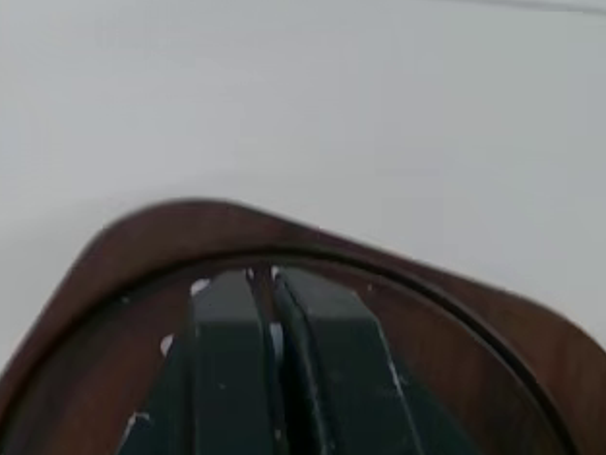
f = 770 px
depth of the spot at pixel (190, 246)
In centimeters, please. The camera is separated from the spot at pixel (190, 246) by 12.8 centimeters.
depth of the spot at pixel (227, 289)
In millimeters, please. The depth of the spot at pixel (227, 289) is 95 millimeters.
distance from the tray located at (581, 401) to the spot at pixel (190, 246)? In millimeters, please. The direct distance between the tray located at (581, 401) and the spot at pixel (190, 246) works out to 65 millimeters.
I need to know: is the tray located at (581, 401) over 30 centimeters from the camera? Nope
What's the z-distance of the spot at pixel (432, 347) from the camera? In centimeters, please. Relative to the camera, the spot at pixel (432, 347) sits at a depth of 12.3 centimeters.
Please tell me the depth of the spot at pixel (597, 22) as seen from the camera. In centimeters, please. Relative to the camera, the spot at pixel (597, 22) sits at a depth of 18.9 centimeters.
